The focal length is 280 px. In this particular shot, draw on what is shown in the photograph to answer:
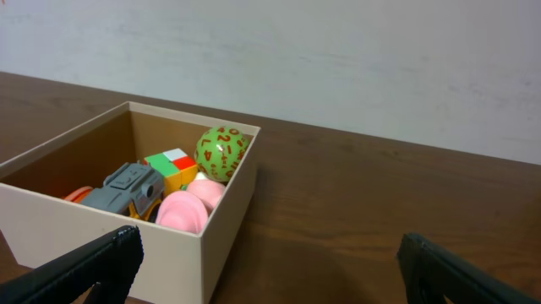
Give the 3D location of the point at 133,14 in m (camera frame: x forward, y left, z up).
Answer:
(0.555, 0.274, 0.278)

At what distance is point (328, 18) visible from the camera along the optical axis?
0.498 m

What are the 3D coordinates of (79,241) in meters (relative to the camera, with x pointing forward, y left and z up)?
(0.212, 0.147, -0.070)

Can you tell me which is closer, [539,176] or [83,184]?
[83,184]

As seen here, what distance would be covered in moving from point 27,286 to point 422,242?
10.2 cm

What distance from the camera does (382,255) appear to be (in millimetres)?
318

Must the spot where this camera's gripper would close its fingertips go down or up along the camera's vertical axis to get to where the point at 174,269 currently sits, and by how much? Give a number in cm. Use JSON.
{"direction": "down", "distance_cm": 5.4}

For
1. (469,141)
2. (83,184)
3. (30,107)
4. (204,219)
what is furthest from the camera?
(469,141)

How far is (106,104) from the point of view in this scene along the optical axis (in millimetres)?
581

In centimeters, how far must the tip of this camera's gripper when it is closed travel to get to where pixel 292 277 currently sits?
21.0

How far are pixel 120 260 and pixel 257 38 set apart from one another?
517mm

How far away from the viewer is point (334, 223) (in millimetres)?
354

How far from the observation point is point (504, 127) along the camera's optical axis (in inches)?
21.64

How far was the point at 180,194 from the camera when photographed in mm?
278

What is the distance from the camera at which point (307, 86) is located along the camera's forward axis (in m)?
0.565

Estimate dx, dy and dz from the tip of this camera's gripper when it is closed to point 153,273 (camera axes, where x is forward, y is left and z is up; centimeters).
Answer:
(11.5, 8.8, -5.9)

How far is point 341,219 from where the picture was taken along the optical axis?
1.193 ft

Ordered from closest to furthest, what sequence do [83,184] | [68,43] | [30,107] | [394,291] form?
1. [394,291]
2. [83,184]
3. [30,107]
4. [68,43]

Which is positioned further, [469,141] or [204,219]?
[469,141]

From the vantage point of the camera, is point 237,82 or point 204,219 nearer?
point 204,219

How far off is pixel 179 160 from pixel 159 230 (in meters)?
0.162

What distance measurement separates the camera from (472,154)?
58.3cm

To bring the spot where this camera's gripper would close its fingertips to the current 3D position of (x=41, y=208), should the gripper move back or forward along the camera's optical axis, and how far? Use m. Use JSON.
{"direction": "forward", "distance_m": 0.109}

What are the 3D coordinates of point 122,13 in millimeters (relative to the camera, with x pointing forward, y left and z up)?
(559, 300, 284)

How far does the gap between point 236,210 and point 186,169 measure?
88 mm

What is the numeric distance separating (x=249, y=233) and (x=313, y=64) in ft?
1.189

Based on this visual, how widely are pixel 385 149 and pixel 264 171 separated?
0.274 meters
